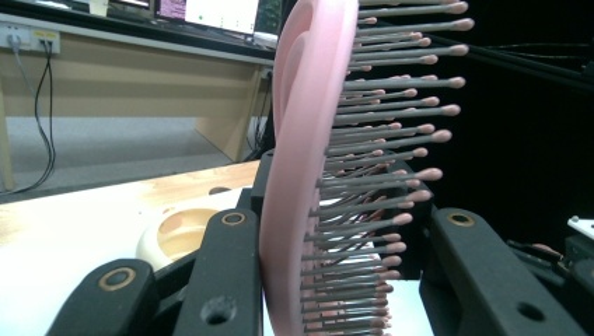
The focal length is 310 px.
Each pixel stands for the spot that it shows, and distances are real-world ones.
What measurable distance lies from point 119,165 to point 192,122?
749mm

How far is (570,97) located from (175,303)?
119.7 cm

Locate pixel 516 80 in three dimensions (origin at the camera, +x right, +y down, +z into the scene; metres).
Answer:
(0.703, -0.282, 0.967)

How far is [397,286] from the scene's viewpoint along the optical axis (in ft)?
1.358

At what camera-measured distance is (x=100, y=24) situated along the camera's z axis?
907mm

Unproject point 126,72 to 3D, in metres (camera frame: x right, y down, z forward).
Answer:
(-0.768, -0.435, 1.364)

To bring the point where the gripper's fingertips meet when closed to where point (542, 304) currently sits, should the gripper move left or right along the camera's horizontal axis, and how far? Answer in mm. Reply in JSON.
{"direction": "right", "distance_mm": 30}

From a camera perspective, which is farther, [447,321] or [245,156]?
[245,156]

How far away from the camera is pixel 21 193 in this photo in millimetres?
1269

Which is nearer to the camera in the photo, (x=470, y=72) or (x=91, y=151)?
(x=470, y=72)

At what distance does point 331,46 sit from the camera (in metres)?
0.061

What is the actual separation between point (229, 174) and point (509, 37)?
1.011 metres

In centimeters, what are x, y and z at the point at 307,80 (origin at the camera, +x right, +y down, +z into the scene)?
(0.2, -1.7, 6.0)

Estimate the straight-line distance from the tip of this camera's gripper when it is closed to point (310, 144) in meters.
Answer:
0.053

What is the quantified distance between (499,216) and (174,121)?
215.4cm

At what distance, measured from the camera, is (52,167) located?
145.4cm

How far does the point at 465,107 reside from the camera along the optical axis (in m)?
1.072

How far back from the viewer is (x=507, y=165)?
1.020 metres

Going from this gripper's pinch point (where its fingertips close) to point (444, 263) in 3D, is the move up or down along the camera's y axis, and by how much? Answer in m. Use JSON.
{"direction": "down", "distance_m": 0.020}

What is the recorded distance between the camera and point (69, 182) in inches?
55.94

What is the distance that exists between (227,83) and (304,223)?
1.800m

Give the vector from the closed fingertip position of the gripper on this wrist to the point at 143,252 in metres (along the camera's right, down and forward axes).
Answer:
(-0.125, 0.062, 0.116)

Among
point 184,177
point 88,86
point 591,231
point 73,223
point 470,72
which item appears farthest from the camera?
point 88,86

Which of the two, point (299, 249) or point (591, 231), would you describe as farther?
point (591, 231)

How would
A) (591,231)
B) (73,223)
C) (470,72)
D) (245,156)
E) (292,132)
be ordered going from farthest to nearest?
(245,156)
(470,72)
(73,223)
(591,231)
(292,132)

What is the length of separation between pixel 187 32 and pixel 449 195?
1.169 metres

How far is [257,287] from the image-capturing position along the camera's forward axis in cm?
5.5
